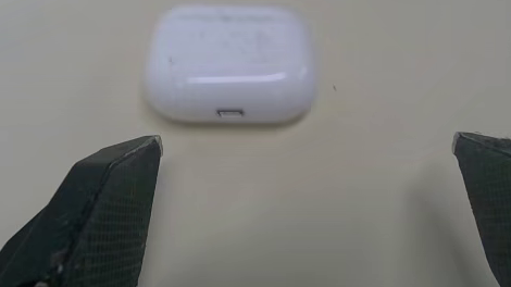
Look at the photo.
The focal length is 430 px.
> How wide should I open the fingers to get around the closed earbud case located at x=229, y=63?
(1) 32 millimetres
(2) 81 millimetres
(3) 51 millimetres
3
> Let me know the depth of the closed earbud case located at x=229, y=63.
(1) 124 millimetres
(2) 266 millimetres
1
